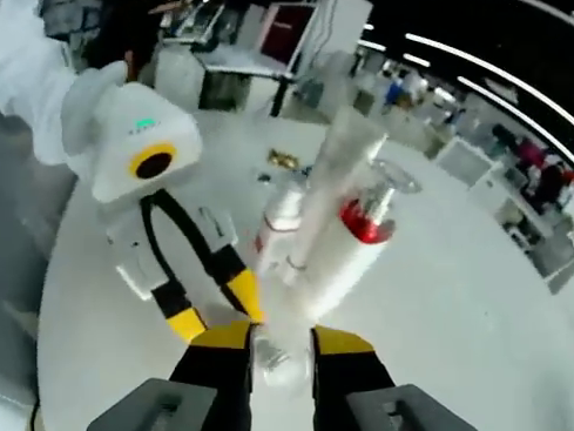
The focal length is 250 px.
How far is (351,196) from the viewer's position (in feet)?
0.60

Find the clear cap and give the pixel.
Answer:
(275, 361)

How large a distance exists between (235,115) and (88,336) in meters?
0.61

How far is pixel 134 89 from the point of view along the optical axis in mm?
108

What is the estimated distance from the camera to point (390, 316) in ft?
0.88

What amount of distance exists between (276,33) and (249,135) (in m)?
0.46

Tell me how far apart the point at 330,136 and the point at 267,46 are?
76.9 cm

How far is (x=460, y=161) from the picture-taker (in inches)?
54.86

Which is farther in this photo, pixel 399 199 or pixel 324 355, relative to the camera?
pixel 399 199

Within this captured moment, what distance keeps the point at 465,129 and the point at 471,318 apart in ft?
12.63

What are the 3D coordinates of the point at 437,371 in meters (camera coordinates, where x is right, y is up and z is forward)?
(0.179, -0.188, 0.214)

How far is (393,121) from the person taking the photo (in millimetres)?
2429

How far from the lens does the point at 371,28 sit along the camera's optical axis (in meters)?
3.51

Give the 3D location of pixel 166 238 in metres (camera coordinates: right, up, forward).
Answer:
(-0.137, -0.027, 0.259)

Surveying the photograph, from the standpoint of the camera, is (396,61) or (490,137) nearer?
(490,137)

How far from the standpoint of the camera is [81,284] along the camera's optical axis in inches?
6.96

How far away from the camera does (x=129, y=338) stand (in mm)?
164

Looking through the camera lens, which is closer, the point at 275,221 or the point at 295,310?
the point at 275,221
